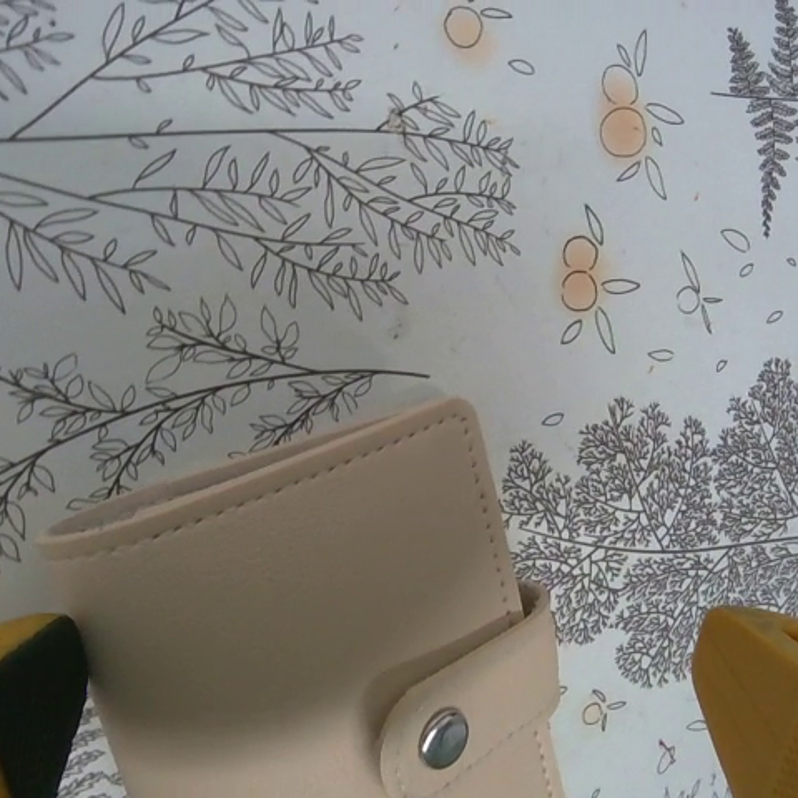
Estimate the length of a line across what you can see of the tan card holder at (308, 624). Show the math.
True span ~ 8.1 cm
Opposite edges: (102, 716), (536, 587)
Apparent span = sqrt((536 - 102)**2 + (716 - 587)**2) = 453 px
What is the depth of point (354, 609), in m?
0.100
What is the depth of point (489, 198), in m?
0.134
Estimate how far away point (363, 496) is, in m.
0.102
